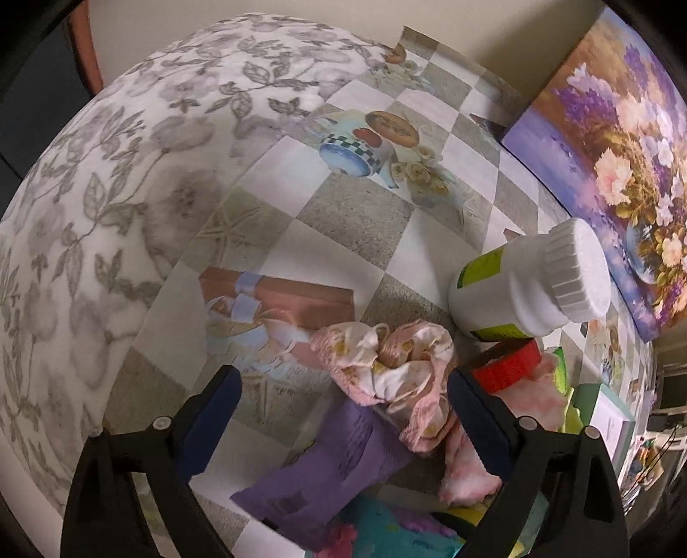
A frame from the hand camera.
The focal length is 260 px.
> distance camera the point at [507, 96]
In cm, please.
22 cm
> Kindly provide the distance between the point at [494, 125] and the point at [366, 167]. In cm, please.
23 cm
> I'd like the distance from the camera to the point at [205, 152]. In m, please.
0.16 m
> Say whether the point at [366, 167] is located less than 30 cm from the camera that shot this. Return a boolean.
true
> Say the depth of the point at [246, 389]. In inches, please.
5 in
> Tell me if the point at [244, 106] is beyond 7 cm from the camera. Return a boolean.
true
